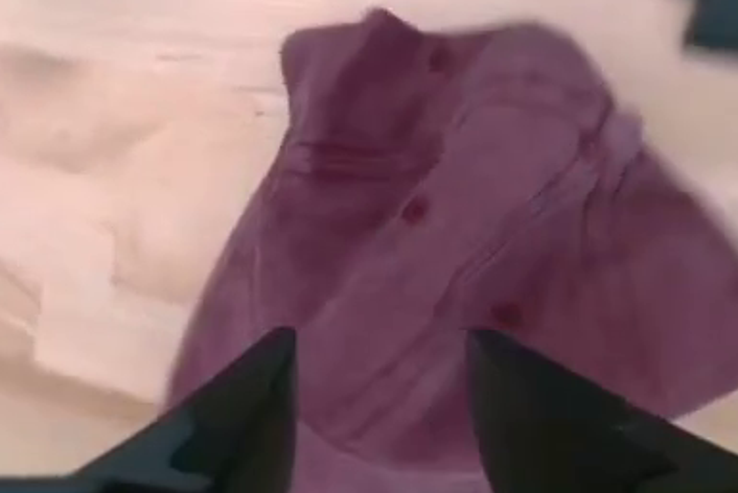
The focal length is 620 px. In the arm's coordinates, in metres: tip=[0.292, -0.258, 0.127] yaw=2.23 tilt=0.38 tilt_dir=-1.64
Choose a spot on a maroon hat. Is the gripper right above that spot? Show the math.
Maroon hat: at (468, 204)
Where the gripper would land: (445, 286)
Gap right in the image ≈ 0.005 m
Gap up in the image ≈ 0.025 m
Image right, in the arm's axes = (cos(yaw), sin(yaw)) = (cos(2.23), sin(2.23)) = (-0.612, 0.790)
Image up, in the arm's axes = (-sin(yaw), cos(yaw)) = (-0.790, -0.612)
Move = gap right × image right + gap up × image up = 0.005 × (-0.612, 0.790) + 0.025 × (-0.790, -0.612) = (-0.023, -0.011) m
Target = tip + move = (0.292, -0.258) + (-0.023, -0.011) = (0.269, -0.269) m
Distance to move = √((-0.023)² + (-0.011)²) = 0.025 m
Lined up (within 0.02 m)? 0.025 ≥ 0.02, so no
